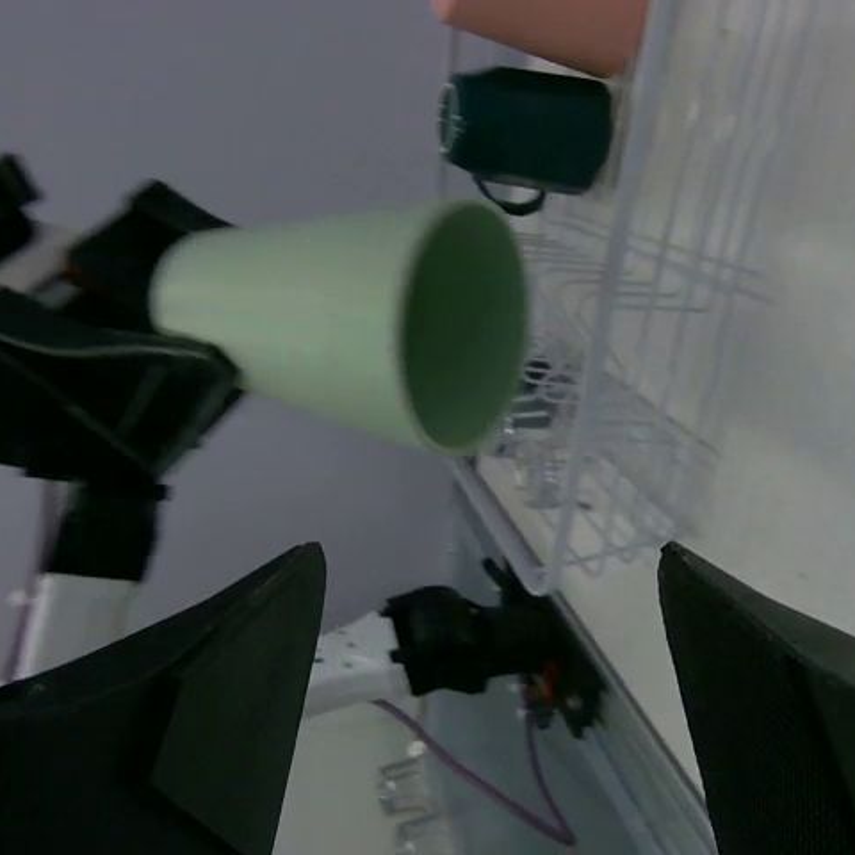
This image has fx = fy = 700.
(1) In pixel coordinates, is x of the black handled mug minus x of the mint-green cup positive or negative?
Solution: positive
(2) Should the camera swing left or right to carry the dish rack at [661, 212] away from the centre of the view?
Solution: left
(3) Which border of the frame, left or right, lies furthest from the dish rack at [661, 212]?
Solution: left
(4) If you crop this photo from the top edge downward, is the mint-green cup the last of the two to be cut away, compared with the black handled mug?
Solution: yes
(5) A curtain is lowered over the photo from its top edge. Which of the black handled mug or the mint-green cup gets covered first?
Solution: the black handled mug
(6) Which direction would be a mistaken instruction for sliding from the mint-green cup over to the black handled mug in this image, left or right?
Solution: left
